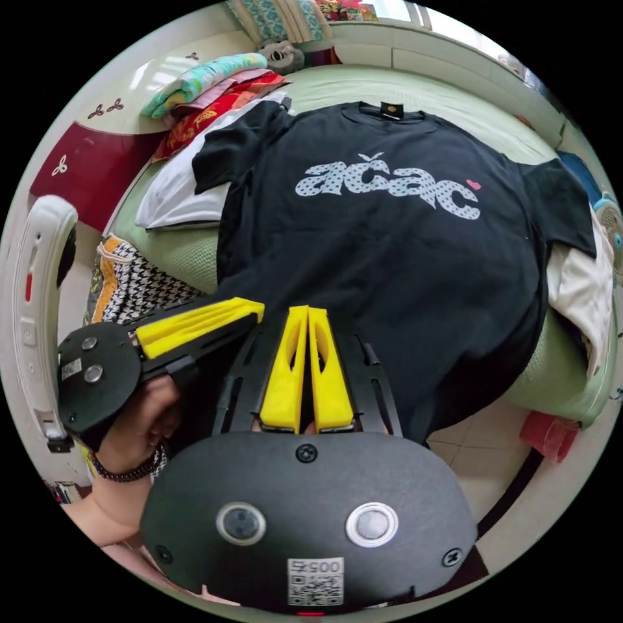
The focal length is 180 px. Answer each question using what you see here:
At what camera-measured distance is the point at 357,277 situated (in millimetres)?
195

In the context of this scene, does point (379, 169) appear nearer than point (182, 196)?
Yes

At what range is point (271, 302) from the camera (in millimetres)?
205

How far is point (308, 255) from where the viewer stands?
8.29 inches

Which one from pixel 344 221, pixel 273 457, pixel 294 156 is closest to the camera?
pixel 273 457

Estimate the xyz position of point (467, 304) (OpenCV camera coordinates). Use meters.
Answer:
(0.170, -0.013, 0.158)

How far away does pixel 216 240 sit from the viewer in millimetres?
268

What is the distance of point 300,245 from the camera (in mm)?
215

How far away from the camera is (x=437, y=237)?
179 mm

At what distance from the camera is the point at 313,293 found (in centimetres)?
20.2

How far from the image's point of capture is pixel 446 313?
163mm

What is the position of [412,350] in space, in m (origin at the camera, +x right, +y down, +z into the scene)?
(0.100, 0.034, 0.166)

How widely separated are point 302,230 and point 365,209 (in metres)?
0.087

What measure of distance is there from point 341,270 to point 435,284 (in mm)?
108

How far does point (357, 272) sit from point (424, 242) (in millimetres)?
93

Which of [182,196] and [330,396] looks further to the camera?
[182,196]

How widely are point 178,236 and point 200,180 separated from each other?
0.408 feet

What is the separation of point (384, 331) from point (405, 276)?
65mm

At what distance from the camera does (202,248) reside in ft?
0.907

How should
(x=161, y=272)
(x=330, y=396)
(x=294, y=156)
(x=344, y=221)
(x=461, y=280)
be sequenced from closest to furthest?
(x=330, y=396), (x=461, y=280), (x=344, y=221), (x=294, y=156), (x=161, y=272)

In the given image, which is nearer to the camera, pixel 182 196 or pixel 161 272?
pixel 182 196

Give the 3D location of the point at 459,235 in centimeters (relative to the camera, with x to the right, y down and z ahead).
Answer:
(18.3, -10.1, 17.2)

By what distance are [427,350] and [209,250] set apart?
0.349m
